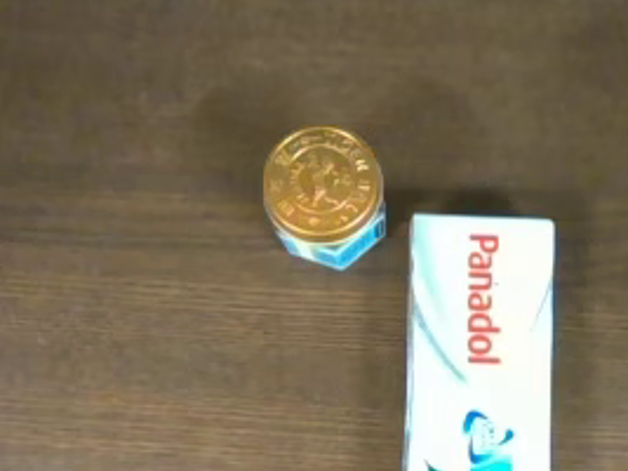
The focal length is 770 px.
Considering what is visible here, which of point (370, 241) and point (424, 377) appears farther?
point (370, 241)

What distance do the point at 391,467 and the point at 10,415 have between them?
0.474 ft

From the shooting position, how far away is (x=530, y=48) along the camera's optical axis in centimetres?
31.4

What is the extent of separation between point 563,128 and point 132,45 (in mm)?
181

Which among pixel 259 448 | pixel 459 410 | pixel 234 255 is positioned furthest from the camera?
pixel 234 255

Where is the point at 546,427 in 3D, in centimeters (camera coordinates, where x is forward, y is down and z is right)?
(24.6, 6.4, 7.8)

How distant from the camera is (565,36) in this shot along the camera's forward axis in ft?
1.031

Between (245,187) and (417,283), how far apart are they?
8.7 cm

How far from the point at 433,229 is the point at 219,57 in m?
0.123

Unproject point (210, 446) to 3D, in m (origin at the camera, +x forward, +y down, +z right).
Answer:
(0.287, 0.079, -0.038)

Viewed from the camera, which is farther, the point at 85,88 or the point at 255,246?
the point at 85,88

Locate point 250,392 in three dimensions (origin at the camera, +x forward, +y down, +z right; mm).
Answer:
(291, 59, -23)

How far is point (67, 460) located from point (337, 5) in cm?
21.0

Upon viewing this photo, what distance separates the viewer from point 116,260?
1.022 ft

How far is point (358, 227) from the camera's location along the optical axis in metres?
0.256

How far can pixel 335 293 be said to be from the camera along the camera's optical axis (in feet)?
0.974

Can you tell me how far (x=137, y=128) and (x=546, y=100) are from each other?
6.57 inches

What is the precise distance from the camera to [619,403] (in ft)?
0.892

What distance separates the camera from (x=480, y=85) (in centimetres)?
31.3

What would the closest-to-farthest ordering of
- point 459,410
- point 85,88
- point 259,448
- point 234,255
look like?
point 459,410 → point 259,448 → point 234,255 → point 85,88

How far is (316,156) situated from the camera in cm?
25.6

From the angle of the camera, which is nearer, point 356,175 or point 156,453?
point 356,175

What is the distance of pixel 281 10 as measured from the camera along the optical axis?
13.09 inches
